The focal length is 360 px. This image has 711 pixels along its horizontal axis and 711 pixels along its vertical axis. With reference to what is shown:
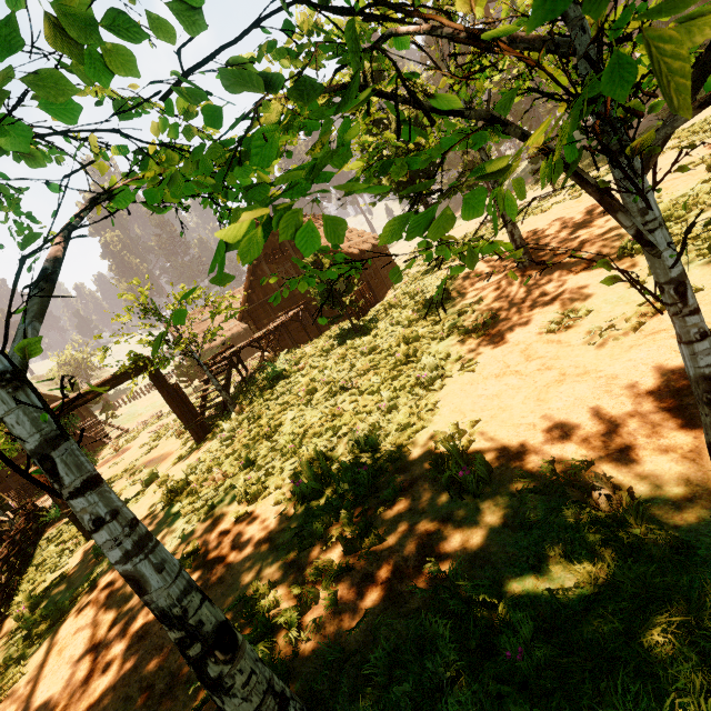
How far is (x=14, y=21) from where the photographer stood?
4.28 feet

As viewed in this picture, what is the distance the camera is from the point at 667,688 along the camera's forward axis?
6.24 feet

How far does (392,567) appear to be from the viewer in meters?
3.77

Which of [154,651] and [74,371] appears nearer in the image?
[154,651]

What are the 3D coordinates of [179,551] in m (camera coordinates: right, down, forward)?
(-3.04, 3.38, 6.14)

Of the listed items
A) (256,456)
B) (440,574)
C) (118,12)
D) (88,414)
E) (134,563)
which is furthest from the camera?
(88,414)

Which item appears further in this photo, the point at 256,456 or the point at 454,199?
the point at 454,199

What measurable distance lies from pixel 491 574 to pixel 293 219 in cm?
353

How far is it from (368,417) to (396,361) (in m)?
2.19

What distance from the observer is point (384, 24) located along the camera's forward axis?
2.57 meters

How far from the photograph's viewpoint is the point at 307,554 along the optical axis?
4.52 m

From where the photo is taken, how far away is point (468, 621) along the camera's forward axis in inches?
107

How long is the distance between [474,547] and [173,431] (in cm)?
1729

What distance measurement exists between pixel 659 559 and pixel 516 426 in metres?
2.44

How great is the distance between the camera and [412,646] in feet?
9.46

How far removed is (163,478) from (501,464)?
9591 millimetres

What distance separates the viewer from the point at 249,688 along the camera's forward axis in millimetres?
2150

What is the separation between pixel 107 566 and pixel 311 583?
19.3 feet

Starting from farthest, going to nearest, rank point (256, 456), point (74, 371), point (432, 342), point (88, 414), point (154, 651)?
point (74, 371), point (88, 414), point (432, 342), point (256, 456), point (154, 651)

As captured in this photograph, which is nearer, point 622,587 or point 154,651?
point 622,587

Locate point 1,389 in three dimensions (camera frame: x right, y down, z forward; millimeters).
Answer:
(-1763, 169, 1771)

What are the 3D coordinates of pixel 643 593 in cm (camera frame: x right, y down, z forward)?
(198, 163, 244)

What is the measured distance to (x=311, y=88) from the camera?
3.24ft
